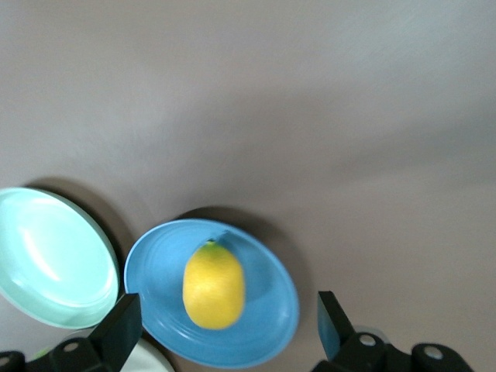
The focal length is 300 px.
**how much to nudge the hand left or right for the blue plate located at (268, 328)
(Unit: m) Tell me briefly.**
About 0.033 metres right.

**Looking at the wrist camera feed, what's the up/down separation between the blue plate located at (268, 328) and the gripper's pointing line in m? Tell me briefly.**
Shift 0.121 metres down to line up.

**What is the remaining forward travel for the fingers to reach the blue plate located at (268, 328) in m? Tell me briefly.**
0.163 metres from the fingertips.

**Check whether the end effector's approach axis comes within 0.03 metres of the lemon located at (213, 285).**
no

**What's the approach-axis offset to the lemon located at (213, 285) from the fingertips in m? Tell me briefly.**
Approximately 0.118 metres.

